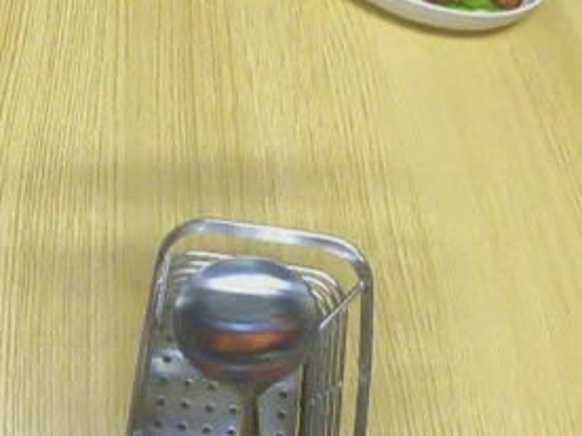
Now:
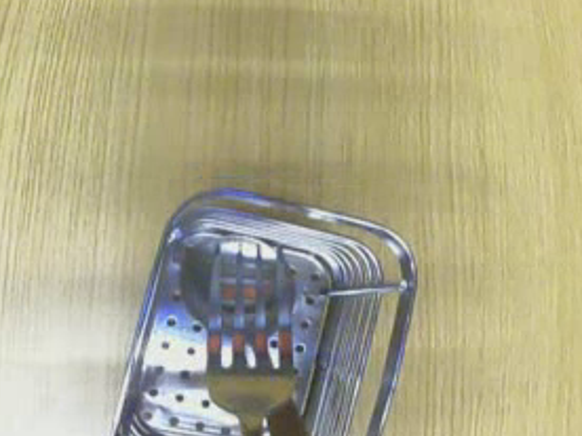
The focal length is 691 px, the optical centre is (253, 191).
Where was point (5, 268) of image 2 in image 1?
[7, 348]
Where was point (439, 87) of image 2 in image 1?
[373, 170]
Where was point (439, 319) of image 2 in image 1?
[405, 359]
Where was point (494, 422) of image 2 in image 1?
out of view
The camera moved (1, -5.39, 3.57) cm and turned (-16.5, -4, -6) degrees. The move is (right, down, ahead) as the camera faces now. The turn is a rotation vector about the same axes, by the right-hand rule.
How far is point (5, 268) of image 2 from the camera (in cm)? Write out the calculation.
Match in image 1: (7, 348)
Lens distortion: too large to triangulate
Depth ≈ 27.5 cm
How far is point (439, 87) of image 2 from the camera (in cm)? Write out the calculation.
Match in image 1: (373, 170)
Lens distortion: too large to triangulate
Depth ≈ 31.5 cm
